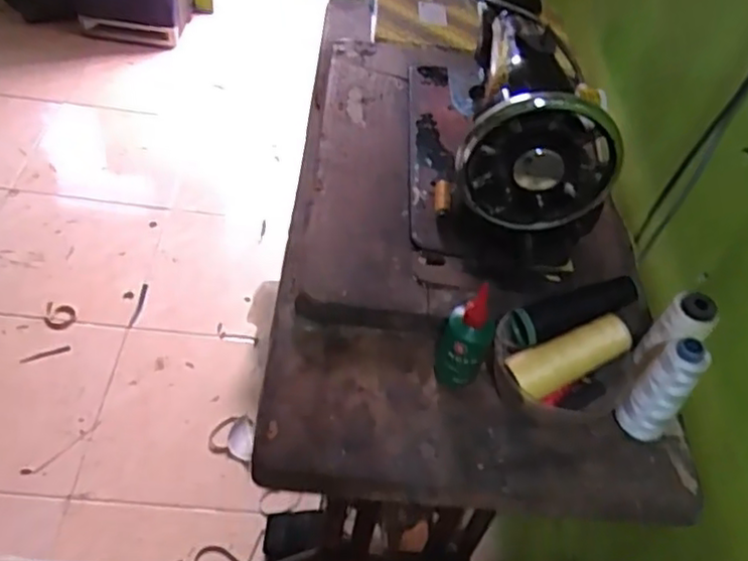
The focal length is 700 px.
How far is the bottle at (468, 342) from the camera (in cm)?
62.0
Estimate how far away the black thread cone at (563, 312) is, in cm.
63.1
